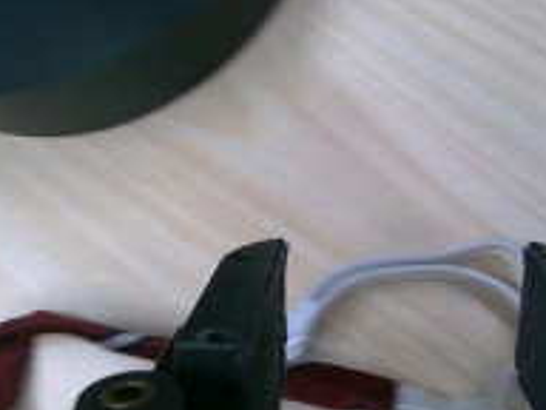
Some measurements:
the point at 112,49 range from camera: 0.191 m.
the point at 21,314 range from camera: 0.177 m.
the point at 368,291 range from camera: 0.158 m.
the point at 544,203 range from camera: 0.154 m.
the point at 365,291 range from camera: 0.158 m.
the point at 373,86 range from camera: 0.172 m.
